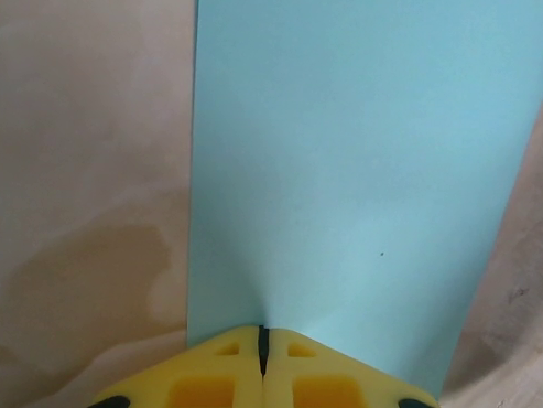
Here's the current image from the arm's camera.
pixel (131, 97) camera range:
6cm
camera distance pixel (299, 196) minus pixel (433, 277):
-4cm
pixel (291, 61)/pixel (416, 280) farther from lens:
Pixel (416, 280)
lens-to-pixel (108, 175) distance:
6cm
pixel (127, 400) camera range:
6cm
